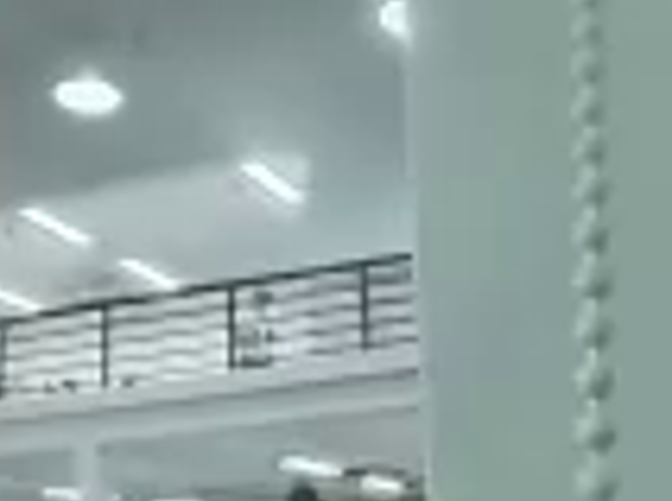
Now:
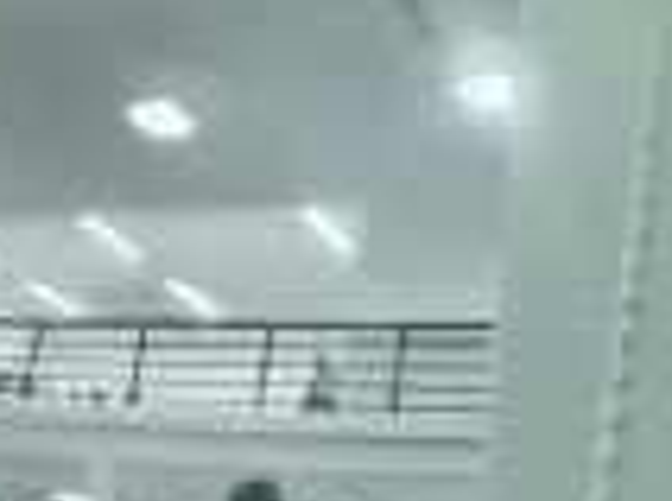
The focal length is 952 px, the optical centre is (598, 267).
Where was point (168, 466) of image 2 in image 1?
[152, 442]
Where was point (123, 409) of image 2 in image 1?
[98, 393]
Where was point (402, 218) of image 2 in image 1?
[345, 157]
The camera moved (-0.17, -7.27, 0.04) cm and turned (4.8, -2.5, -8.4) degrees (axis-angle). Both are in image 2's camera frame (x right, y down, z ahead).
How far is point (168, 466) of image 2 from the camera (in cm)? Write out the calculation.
Match in image 1: (152, 442)
Lens distortion: too large to triangulate
Estimated depth ≈ 389.6 cm
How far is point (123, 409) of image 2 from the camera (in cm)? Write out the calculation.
Match in image 1: (98, 393)
Lens distortion: too large to triangulate
Estimated depth ≈ 395.1 cm
